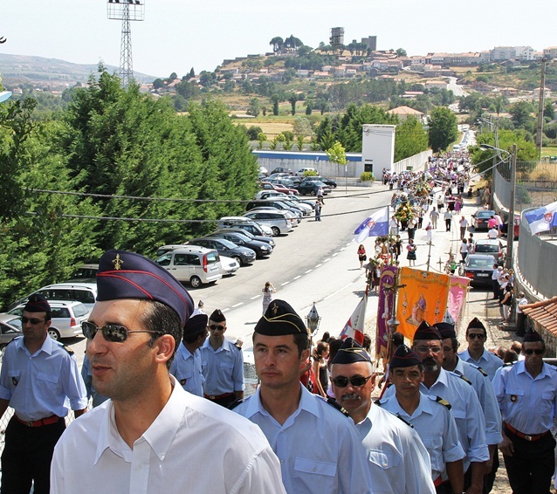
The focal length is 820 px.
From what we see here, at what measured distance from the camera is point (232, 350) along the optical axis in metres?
8.96

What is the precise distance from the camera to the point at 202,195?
143ft

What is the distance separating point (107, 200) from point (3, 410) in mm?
26834

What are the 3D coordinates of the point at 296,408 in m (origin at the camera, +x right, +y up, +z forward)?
(0.09, -0.82, 4.18)

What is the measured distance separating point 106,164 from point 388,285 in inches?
747

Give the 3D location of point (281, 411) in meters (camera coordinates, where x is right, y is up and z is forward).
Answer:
(0.02, -0.84, 4.20)

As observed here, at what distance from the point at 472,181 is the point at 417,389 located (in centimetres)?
7355

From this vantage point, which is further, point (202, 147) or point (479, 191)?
point (479, 191)

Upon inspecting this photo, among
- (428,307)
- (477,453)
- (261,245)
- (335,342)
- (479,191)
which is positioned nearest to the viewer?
(477,453)

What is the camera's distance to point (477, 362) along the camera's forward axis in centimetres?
856

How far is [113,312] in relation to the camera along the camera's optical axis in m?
2.49

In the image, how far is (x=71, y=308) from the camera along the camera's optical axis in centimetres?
2408

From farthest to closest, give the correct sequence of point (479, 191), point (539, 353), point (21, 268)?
point (479, 191) > point (21, 268) > point (539, 353)

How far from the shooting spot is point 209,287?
111ft

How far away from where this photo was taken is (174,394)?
8.12ft

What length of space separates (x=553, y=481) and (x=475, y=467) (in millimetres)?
4143

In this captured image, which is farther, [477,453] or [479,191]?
[479,191]

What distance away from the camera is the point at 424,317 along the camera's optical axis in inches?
714

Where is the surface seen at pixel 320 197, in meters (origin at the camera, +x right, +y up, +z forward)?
(2.96, 3.45, 57.39)

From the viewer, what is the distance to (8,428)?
22.9 ft

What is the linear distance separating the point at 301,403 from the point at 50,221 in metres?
11.7

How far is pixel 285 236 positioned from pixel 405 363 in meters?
41.5
